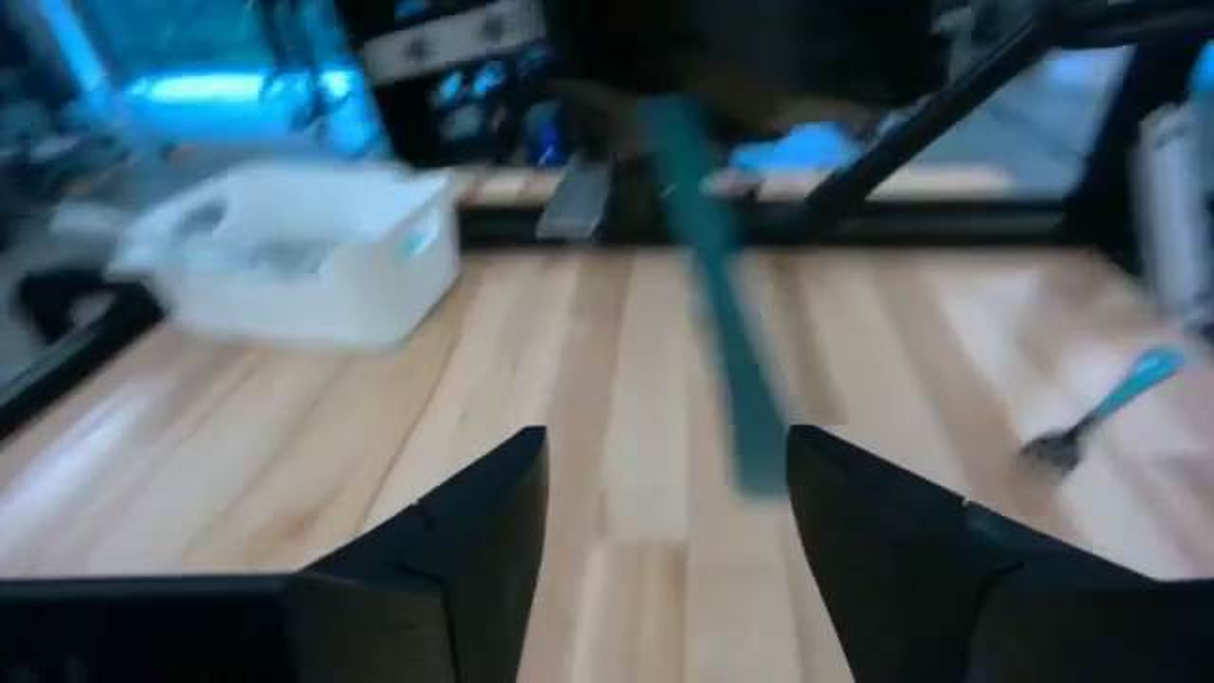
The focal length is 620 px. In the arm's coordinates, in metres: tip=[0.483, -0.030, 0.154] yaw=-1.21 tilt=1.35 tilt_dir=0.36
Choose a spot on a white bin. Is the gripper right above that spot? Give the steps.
White bin: at (344, 281)
Where the gripper would land: below the picture
Error right in the picture ≈ -0.184 m
Error up in the picture ≈ 0.268 m
Picture right, in the arm's axes = (cos(yaw), sin(yaw)) = (cos(-1.21), sin(-1.21)) = (0.353, -0.936)
Picture up, in the arm's axes = (-sin(yaw), cos(yaw)) = (0.936, 0.353)
Move = error right × picture right + error up × picture up = -0.184 × (0.353, -0.936) + 0.268 × (0.936, 0.353) = (0.186, 0.267) m
Goal = tip + move = (0.483, -0.030) + (0.186, 0.267) = (0.669, 0.237) m
Distance to move = √(0.186² + 0.267²) = 0.325 m
Lined up (within 0.02 m)? 0.325 ≥ 0.02, so no
